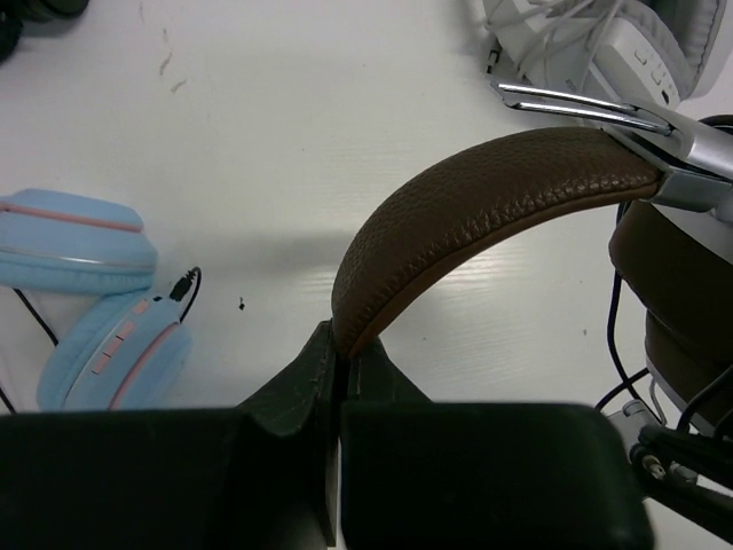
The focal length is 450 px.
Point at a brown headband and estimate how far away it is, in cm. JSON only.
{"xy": [515, 182], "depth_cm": 9.2}
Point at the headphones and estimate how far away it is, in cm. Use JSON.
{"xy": [67, 243], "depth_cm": 23.3}
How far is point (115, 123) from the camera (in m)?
0.31
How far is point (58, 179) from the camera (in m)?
0.30
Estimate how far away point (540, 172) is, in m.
0.09
